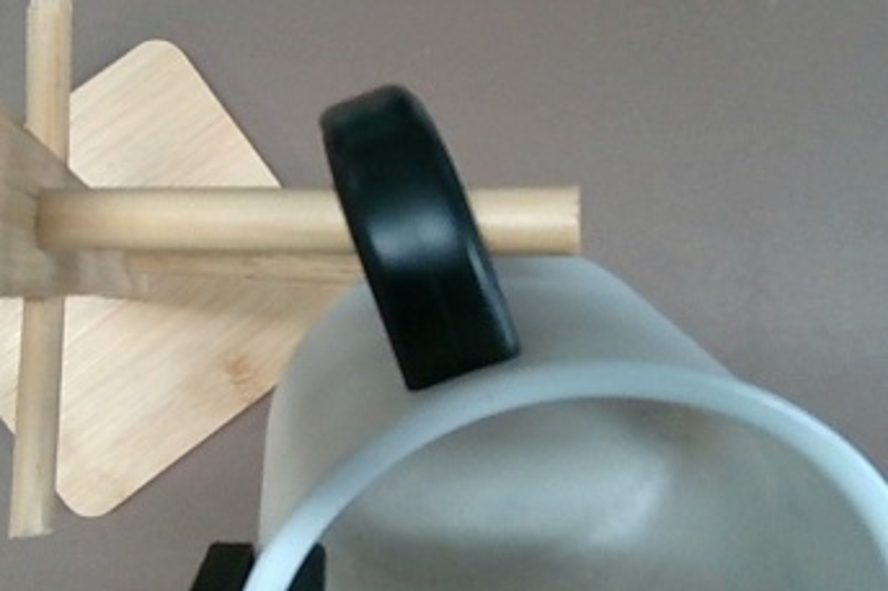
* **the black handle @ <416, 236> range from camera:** 0.13 metres.
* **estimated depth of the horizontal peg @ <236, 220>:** 0.15 metres.
